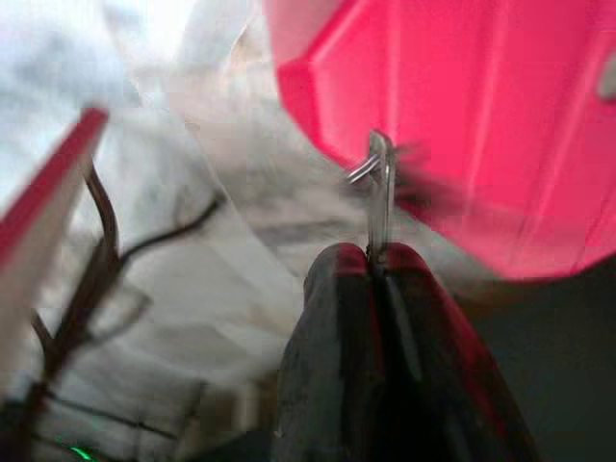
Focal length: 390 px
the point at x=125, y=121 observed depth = 69.1 centimetres
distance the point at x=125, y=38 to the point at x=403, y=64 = 57.5 centimetres
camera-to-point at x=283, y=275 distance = 86.1 centimetres
